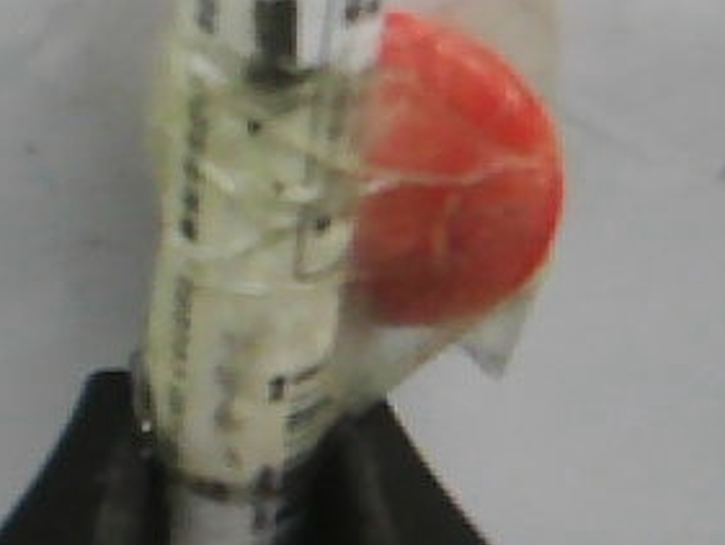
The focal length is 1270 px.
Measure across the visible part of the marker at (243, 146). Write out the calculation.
Real span ≈ 1.4 cm
Opposite edges: (159, 136), (354, 160)
Span in pixels = √((354 - 159)² + (160 - 136)²) = 196 px
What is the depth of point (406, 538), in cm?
8.5
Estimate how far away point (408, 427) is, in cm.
14.8
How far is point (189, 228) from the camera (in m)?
0.092
